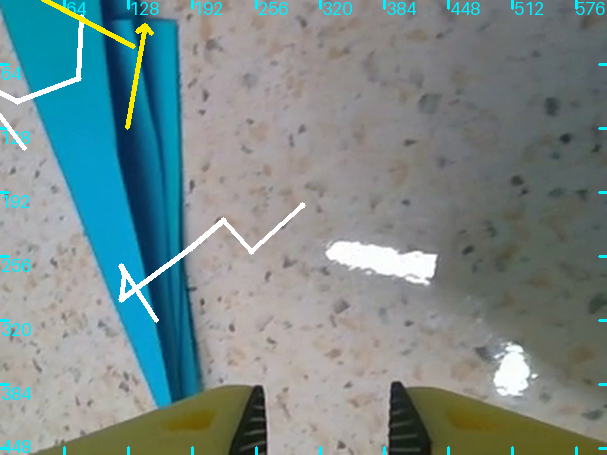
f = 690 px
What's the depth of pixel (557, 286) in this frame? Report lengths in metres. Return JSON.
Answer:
{"answer_m": 0.098}
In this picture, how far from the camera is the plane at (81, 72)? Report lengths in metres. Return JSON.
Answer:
{"answer_m": 0.141}
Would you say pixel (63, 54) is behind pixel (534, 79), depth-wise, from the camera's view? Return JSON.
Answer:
{"answer": true}
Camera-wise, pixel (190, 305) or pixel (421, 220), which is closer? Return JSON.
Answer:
{"answer": "pixel (421, 220)"}
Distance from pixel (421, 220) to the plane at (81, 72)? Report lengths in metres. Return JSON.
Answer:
{"answer_m": 0.079}
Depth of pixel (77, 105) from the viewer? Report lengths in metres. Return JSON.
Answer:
{"answer_m": 0.145}
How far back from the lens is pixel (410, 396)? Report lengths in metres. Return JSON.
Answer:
{"answer_m": 0.085}
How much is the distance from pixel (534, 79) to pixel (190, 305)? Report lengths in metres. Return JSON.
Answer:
{"answer_m": 0.086}
